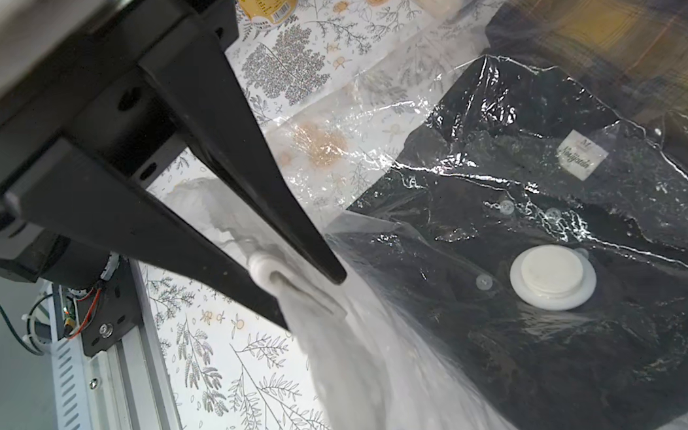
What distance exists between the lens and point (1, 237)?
0.120 m

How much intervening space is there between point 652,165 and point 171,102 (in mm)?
302

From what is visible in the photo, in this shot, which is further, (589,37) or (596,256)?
(589,37)

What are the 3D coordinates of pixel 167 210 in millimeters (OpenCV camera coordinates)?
(-49, -1, 126)

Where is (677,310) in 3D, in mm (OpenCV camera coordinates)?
(201, 54, 252)

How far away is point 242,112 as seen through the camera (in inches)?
5.10

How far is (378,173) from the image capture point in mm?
432

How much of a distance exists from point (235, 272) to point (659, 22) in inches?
14.32

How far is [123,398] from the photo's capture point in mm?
452

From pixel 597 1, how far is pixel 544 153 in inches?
5.44

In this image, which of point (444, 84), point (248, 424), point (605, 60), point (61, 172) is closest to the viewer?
point (61, 172)

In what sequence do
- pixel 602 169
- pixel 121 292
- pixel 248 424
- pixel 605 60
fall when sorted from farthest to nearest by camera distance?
pixel 121 292 → pixel 248 424 → pixel 605 60 → pixel 602 169

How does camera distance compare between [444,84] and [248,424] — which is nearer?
[248,424]

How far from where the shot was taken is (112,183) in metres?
0.115

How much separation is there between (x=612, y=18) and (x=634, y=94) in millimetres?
75

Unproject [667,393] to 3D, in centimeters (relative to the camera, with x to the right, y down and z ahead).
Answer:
(18.2, 9.3, 23.7)

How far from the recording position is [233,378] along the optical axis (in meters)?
0.407

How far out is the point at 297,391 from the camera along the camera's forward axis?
0.376m

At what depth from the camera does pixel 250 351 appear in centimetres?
41.2

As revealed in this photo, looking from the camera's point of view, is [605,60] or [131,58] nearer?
[131,58]

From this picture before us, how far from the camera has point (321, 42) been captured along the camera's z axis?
1.833 feet

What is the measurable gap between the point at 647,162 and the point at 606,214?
0.138 ft
